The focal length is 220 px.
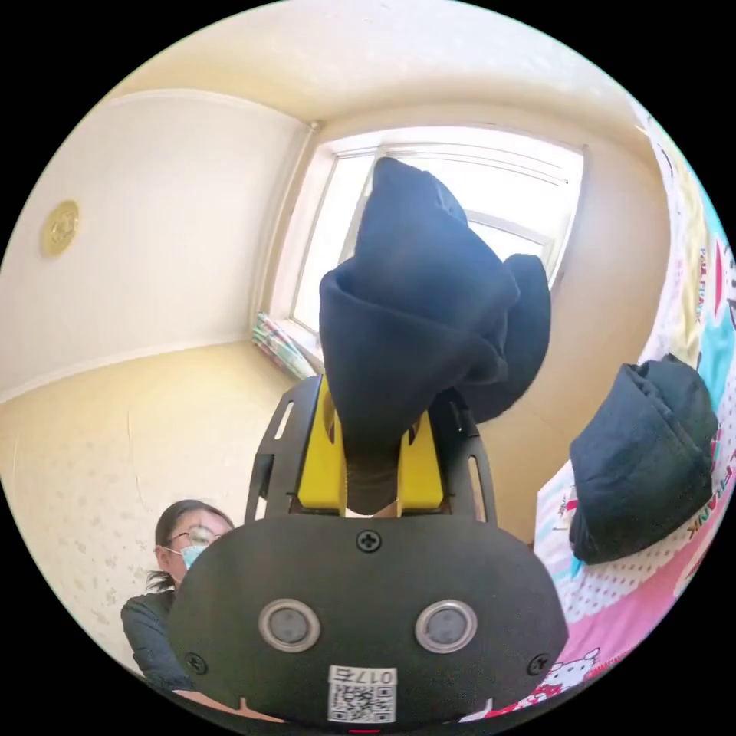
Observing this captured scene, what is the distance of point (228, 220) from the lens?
1.299m

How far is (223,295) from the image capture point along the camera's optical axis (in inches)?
65.93

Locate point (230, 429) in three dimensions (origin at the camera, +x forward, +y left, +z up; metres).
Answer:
(1.105, 0.829, -0.316)

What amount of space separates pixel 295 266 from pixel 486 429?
2015 millimetres

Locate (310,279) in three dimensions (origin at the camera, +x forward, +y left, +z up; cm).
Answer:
(183.1, 55.2, 88.8)

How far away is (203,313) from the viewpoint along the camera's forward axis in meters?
1.591

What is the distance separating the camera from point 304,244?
1726 millimetres

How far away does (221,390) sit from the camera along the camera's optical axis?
1346 millimetres

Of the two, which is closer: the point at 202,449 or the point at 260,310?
the point at 202,449

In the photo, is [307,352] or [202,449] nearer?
[202,449]

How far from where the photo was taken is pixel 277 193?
1.428 meters

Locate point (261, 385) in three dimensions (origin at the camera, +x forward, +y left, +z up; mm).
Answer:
(1563, 851, -70)

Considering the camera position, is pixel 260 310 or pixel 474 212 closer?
pixel 474 212

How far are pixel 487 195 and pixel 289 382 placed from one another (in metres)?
1.920

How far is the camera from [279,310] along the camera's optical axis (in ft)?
6.379

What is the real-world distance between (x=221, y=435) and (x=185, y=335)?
3.922 ft

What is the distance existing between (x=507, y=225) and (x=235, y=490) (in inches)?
75.38

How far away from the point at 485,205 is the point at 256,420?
1.900 m

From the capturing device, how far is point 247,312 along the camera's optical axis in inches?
77.81

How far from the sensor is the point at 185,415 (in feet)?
3.399

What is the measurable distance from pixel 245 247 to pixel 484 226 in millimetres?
1907
